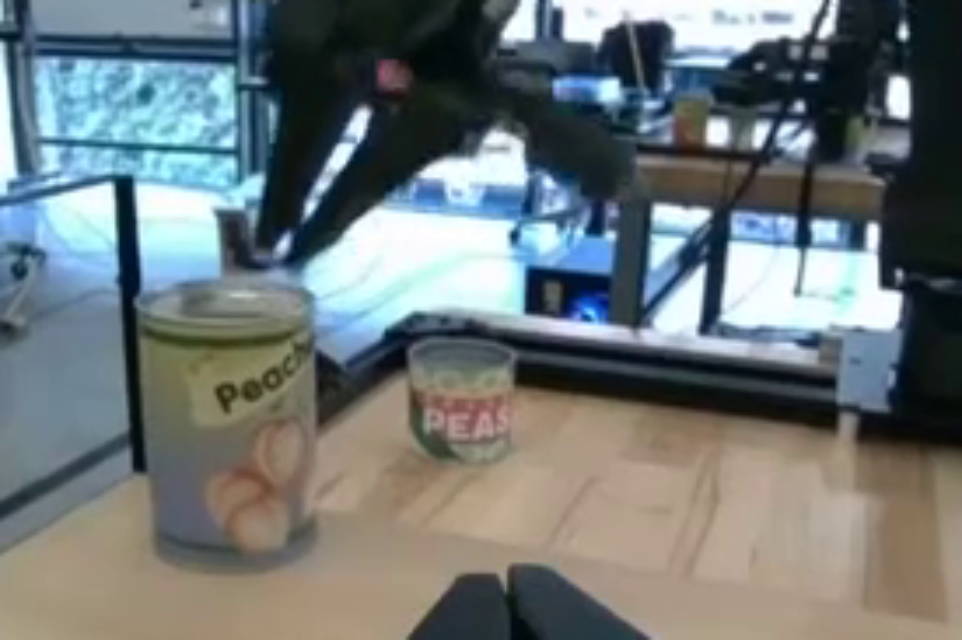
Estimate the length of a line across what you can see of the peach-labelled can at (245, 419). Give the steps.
True size ≈ 6.4 cm
Endpoints: (141, 419), (316, 419)
Size in pixels = 316 − 141 = 175 px
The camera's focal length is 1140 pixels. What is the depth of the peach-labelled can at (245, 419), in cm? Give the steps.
Distance = focal length × true size ÷ size in pixels = 1140 × 6.4 ÷ 175 = 41.7 cm
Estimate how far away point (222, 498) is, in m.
0.414
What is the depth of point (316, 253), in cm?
39.8
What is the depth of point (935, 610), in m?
0.498
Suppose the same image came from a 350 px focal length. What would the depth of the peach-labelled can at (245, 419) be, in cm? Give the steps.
Distance = focal length × true size ÷ size in pixels = 350 × 6.4 ÷ 175 = 12.8 cm
